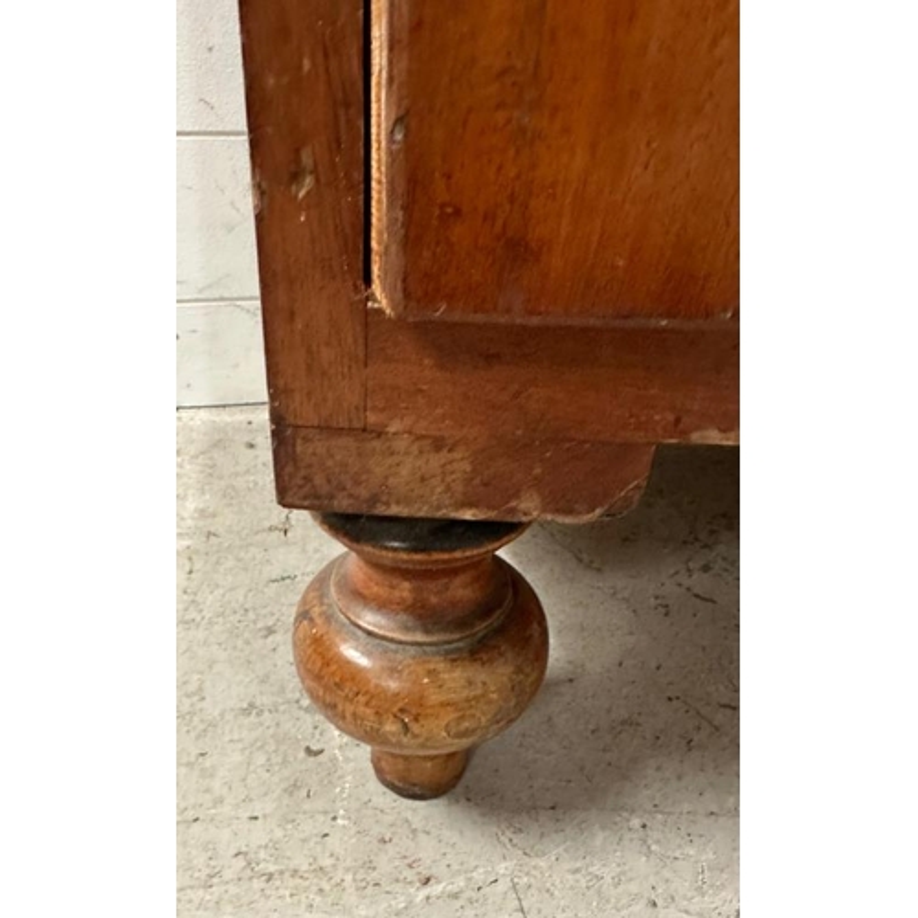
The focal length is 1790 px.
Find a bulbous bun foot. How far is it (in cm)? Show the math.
Location: (419, 643)
Endpoints: (408, 522), (437, 794)
Apparent size = sqrt((437 - 408)^2 + (794 - 522)^2) = 274 px
Physical size: about 11.5 cm
Depth = focal length * physical size / apparent size = 1790 * 11.5 / 274 = 75.1 cm
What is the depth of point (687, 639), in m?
0.943
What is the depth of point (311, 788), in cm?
84.1
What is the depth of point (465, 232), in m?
0.551
